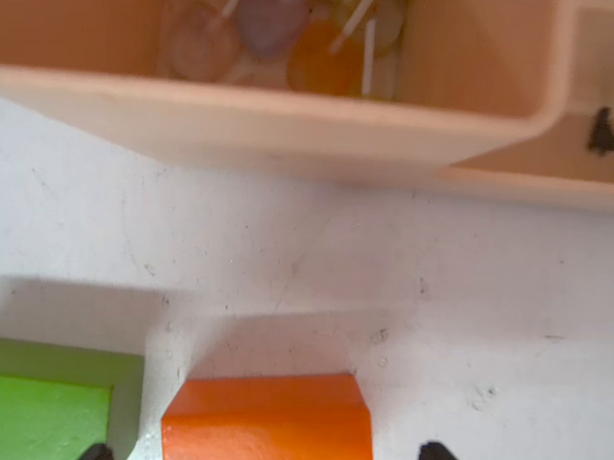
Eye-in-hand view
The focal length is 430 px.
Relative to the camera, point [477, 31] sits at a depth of 0.079 m.
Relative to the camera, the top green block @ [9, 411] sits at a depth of 0.117 m.
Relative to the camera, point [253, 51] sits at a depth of 0.131 m.
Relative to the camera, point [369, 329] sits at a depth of 0.152 m.
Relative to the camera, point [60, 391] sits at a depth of 0.118 m.
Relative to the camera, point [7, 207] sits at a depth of 0.145 m.
